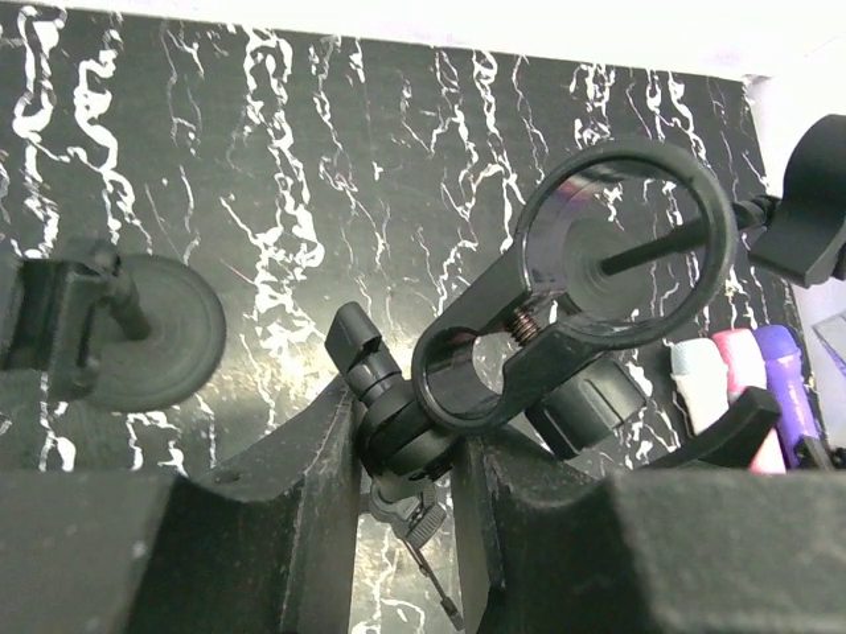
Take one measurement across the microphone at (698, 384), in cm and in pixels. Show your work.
Real span ~ 4.7 cm
Edge pixels: (679, 391), (727, 374)
Span in the image = sqrt((727 - 679)**2 + (391 - 374)**2) = 51 px
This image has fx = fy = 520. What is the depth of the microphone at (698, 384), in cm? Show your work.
Depth = focal length * real span / span in the image = 520 * 4.7 / 51 = 47.9 cm
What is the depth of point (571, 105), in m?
0.550
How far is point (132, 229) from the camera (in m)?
0.387
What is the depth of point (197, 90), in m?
0.420
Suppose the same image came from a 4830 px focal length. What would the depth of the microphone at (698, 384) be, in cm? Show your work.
Depth = focal length * real span / span in the image = 4830 * 4.7 / 51 = 445.1 cm
